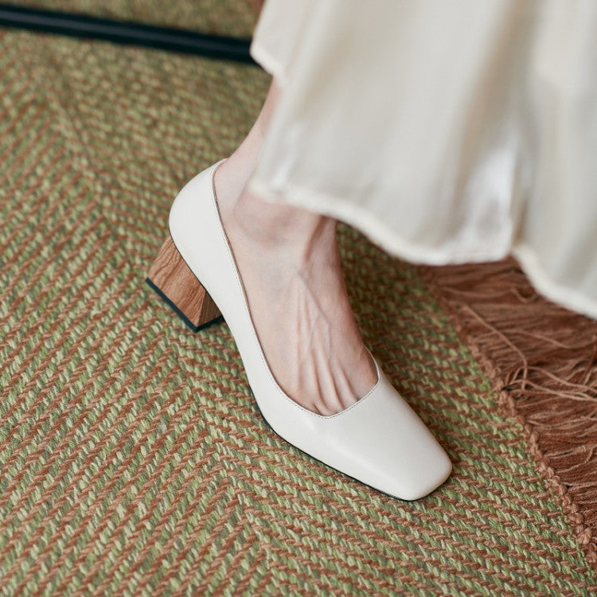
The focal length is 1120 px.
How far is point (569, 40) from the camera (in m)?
0.485
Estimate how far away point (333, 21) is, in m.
0.490
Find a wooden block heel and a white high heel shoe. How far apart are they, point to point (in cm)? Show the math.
Wooden block heel: pixel (181, 288), depth ≈ 69.9 cm
White high heel shoe: pixel (329, 439), depth ≈ 63.9 cm
Gap across the image ≈ 12.5 cm
Depth gap = 69.9 - 63.9 = 6.0 cm
Straight-line distance = √(gap across the image² + depth gap²) = √(12.5² + 6.0²) = 13.9 cm
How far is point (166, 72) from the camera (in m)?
0.883
